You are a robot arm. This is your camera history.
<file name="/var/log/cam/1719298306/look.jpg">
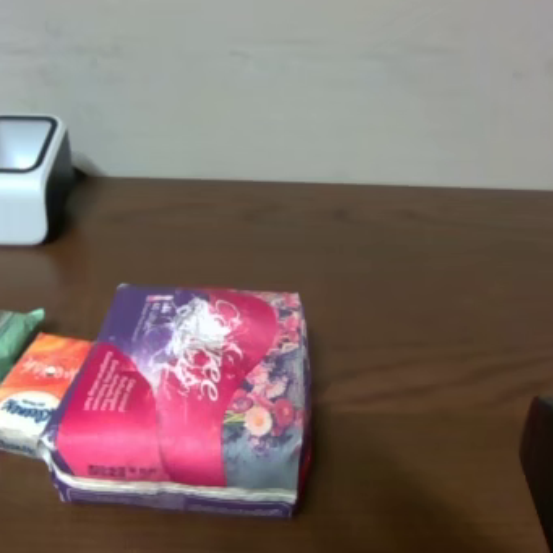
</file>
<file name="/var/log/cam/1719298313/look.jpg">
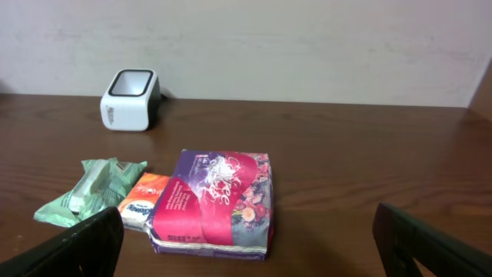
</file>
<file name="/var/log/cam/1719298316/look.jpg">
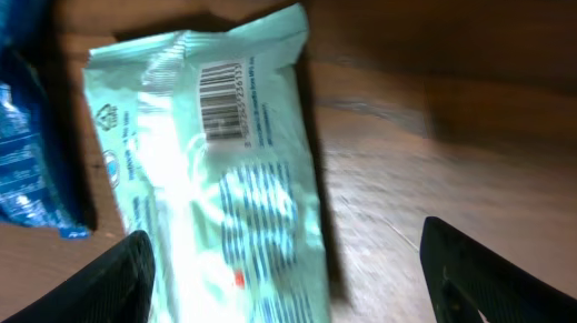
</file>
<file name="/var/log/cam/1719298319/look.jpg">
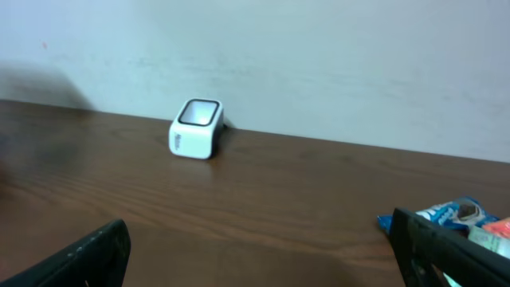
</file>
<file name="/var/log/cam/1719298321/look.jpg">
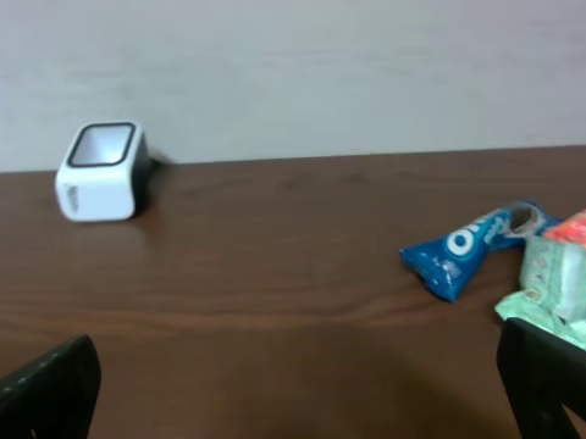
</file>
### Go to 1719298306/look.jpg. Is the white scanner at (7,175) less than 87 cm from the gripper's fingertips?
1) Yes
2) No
1)

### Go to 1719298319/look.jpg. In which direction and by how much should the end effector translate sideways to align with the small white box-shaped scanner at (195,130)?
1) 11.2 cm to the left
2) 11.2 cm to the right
1)

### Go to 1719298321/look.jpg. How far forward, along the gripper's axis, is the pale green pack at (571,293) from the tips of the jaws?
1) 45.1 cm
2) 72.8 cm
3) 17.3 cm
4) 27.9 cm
3)

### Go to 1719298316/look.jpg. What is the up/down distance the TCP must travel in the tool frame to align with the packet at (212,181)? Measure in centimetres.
0.9 cm up.

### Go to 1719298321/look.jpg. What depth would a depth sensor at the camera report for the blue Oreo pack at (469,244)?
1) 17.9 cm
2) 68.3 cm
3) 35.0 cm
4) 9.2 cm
3)

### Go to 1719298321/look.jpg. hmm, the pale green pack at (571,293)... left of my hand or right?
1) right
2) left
1)

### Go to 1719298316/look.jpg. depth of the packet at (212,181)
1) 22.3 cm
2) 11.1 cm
2)

